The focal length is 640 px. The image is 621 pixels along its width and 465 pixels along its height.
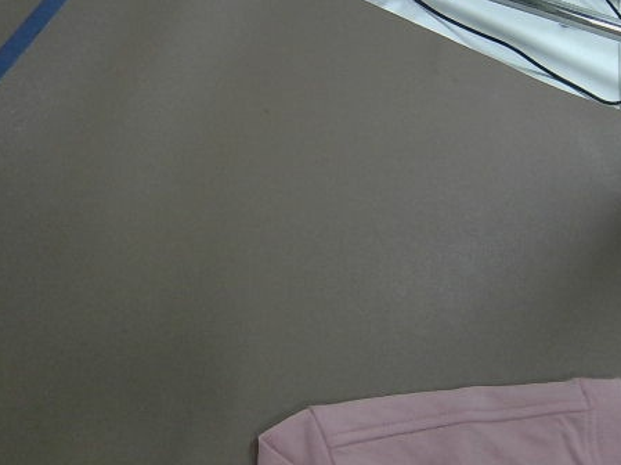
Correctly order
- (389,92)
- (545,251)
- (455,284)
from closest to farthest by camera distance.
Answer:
(455,284) < (545,251) < (389,92)

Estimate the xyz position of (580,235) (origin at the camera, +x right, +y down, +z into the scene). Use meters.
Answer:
(0.143, 0.002, 0.349)

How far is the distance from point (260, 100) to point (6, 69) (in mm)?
121

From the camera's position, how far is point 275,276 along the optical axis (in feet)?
0.920

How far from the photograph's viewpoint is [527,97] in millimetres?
394

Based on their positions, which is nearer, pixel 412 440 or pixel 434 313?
pixel 412 440

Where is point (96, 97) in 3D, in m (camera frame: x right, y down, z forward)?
(-0.101, -0.063, 0.297)

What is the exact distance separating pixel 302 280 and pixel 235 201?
0.156ft

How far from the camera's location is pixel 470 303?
306 millimetres

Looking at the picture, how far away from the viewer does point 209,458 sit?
0.235 meters

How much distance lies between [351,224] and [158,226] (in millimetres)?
91

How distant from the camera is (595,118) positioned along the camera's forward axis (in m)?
0.403

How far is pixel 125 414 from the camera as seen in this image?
0.234m

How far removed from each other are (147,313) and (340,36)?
20.3cm

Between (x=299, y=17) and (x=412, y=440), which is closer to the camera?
(x=412, y=440)

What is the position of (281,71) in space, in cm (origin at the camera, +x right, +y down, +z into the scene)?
(-1.6, -8.6, 34.2)

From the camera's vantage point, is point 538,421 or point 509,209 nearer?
point 538,421

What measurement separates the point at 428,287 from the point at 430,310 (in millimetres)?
12

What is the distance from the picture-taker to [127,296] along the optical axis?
10.05 inches

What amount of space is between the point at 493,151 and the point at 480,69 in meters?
0.062

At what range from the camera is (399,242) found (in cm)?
31.0

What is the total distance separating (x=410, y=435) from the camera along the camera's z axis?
264 mm

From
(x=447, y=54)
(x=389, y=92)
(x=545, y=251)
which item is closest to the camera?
(x=545, y=251)
